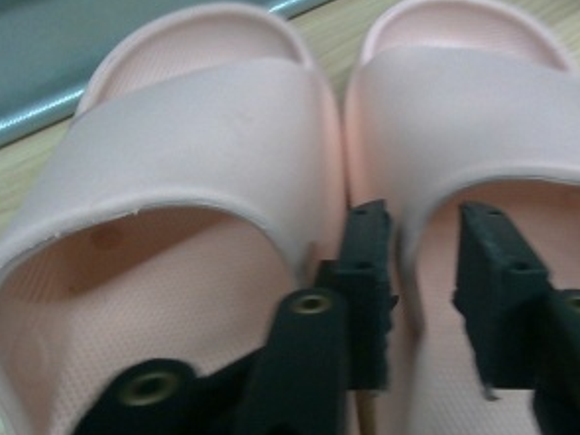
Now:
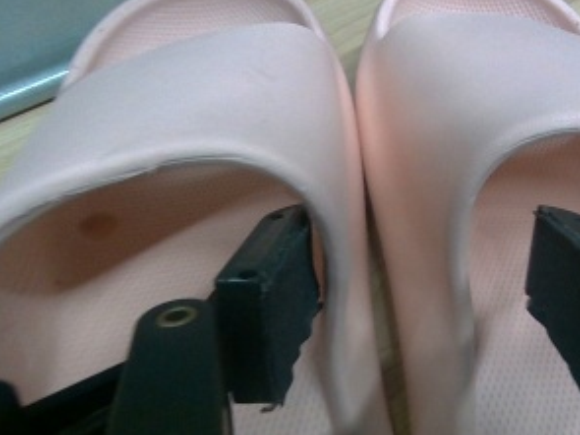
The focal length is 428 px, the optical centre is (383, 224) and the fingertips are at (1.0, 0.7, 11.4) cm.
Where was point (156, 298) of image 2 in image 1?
[155, 303]
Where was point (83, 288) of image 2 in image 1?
[92, 294]
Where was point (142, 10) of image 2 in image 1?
[149, 40]
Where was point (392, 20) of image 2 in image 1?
[377, 48]
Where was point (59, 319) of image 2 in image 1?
[72, 321]
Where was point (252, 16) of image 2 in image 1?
[247, 46]
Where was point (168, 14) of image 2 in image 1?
[172, 43]
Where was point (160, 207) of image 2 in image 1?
[159, 223]
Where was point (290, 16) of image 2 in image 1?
[281, 45]
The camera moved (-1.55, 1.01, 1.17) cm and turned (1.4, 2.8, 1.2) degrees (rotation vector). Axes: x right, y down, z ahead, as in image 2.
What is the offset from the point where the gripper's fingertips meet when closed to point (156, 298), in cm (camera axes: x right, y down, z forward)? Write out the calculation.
Same point in image 1: (155, 303)
Lens distortion: small
Corrected for the turn = (155, 303) rotated by (-1.4, -2.8, -1.2) degrees = (128, 321)
Shift in x = 128 - 156 = -28 px
Pixels from centre = 128 - 383 = -255 px
Depth = (focal length * move right - pixels from centre * move ahead) / shift = (428 * (-1.55) - (-255) * 1.17) / (-28) = (-663.4 - (-298.35)) / (-28) = -365.05 / (-28) = 13.0 cm
Right of the camera = (x - centre x) * depth / focal length = (156 - 383) * 13.0 / 428 = -6.9 cm
Down from the camera = (y - centre y) * depth / focal length = (298 - 224) * 13.0 / 428 = 2.2 cm
From the fingertips = (right, down, depth) - fingertips = (-6.9, 2.2, 13.0) - (1.0, 0.7, 11.4) = (-7.9, 1.5, 1.6) cm
Between the fingers? no
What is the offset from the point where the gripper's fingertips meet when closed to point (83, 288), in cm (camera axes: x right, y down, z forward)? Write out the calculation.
Same point in image 1: (92, 294)
Lens distortion: small
Corrected for the turn = (92, 294) rotated by (-1.4, -2.8, -1.2) degrees = (61, 314)
Shift in y = 314 - 288 = 26 px
Pixels from centre = 314 - 224 = 90 px
Depth = (focal length * move down - pixels from centre * move ahead) / shift = (428 * 1.01 - 90 * 1.17) / 26 = (432.28 - 105.3) / 26 = 326.98 / 26 = 12.6 cm
Right of the camera = (x - centre x) * depth / focal length = (83 - 383) * 12.6 / 428 = -8.8 cm
Down from the camera = (y - centre y) * depth / focal length = (288 - 224) * 12.6 / 428 = 1.9 cm
From the fingertips = (right, down, depth) - fingertips = (-8.8, 1.9, 12.6) - (1.0, 0.7, 11.4) = (-9.8, 1.2, 1.2) cm
Between the fingers? no
